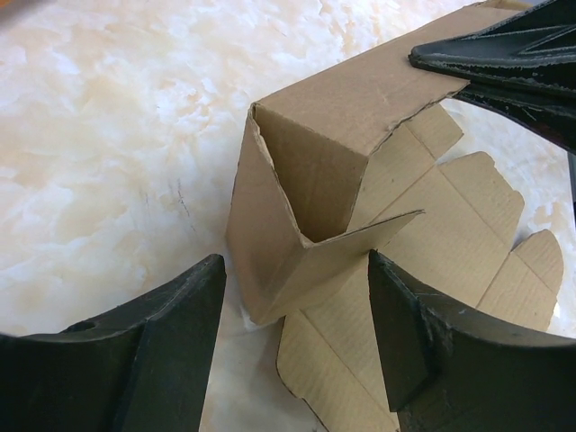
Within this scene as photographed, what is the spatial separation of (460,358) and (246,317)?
0.130 meters

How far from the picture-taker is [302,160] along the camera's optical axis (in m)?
0.117

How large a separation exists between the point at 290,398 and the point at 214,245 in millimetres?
86

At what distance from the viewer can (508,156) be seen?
0.333 meters

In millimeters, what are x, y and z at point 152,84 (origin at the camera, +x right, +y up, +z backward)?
(-88, 83, -219)

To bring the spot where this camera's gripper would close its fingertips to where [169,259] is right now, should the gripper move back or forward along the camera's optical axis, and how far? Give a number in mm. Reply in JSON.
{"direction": "forward", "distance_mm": 29}

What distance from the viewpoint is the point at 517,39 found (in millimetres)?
136

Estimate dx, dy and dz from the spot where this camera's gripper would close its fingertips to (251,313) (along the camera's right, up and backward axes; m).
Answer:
(-0.021, -0.028, -0.021)

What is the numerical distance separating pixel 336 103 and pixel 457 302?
0.246 feet

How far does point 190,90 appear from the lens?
22.8 cm

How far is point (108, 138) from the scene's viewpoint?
193 mm

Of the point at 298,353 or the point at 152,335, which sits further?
the point at 298,353

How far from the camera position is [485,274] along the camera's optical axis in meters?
0.254

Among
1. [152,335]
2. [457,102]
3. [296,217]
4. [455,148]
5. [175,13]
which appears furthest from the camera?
[457,102]

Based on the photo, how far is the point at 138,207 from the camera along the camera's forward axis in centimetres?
18.3

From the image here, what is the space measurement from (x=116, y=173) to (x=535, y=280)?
30.4 cm

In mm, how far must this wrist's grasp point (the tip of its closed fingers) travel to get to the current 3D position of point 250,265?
22

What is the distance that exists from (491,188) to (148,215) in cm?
27.1

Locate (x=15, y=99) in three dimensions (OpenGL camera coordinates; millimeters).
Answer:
(-146, 62, -183)

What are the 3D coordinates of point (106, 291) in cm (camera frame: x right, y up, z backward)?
(-8.6, -3.4, -16.1)

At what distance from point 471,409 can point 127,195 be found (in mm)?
175

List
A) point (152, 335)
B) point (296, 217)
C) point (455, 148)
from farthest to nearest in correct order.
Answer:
1. point (455, 148)
2. point (296, 217)
3. point (152, 335)

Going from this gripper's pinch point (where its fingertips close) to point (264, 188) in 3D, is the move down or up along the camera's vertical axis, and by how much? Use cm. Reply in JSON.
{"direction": "up", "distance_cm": 2.9}

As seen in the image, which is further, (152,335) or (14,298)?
(14,298)

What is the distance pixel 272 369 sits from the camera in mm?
173

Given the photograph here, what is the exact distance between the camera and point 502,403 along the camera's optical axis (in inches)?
2.20

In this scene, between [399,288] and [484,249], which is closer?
[399,288]
